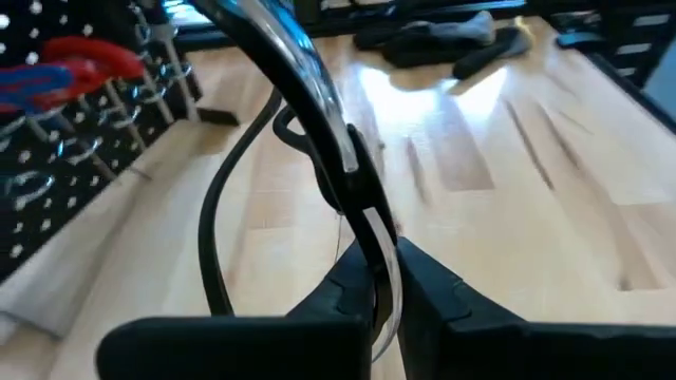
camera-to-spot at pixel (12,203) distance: 259 mm
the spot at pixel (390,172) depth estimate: 327 mm
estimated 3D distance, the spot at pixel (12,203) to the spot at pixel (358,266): 311 mm
